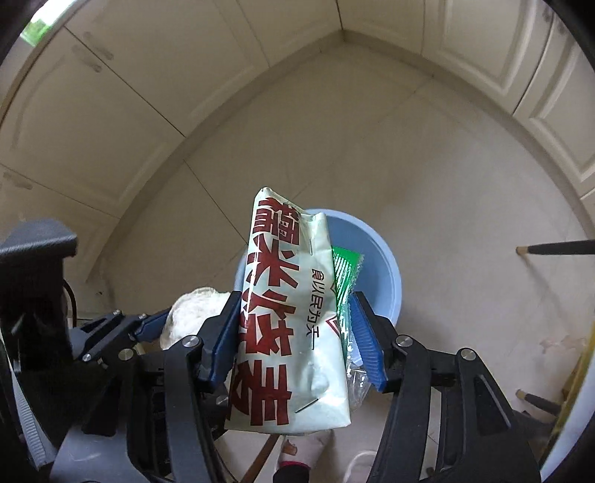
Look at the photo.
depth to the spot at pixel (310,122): 0.63 metres
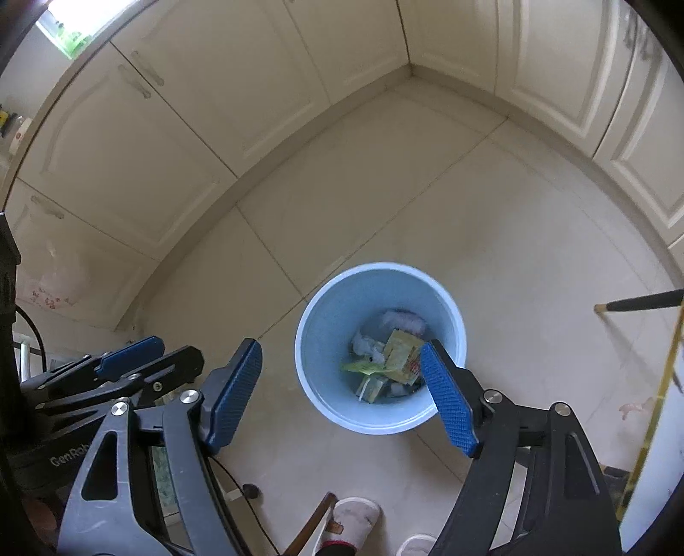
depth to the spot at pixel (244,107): 0.62 metres
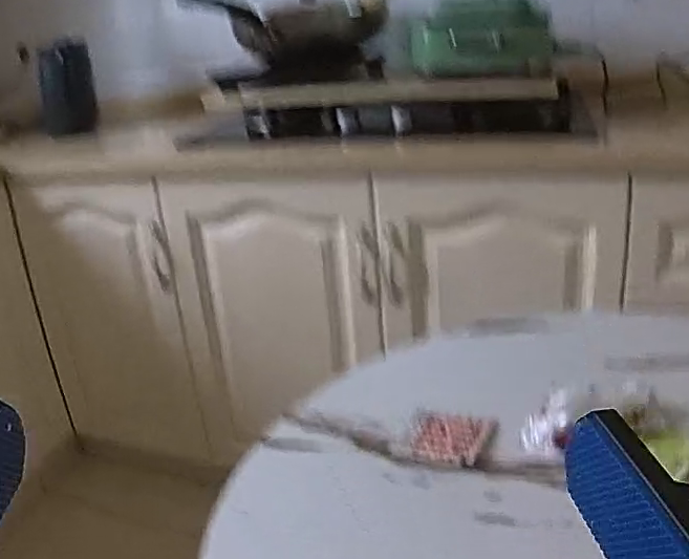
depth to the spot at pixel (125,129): 1.49 metres
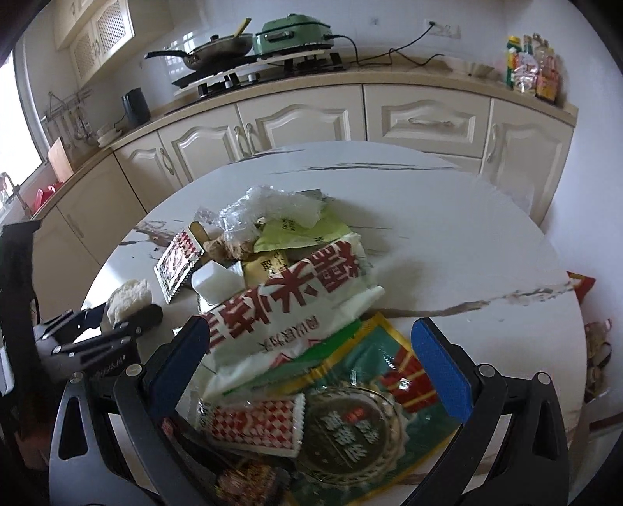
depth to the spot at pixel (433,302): 0.16 metres
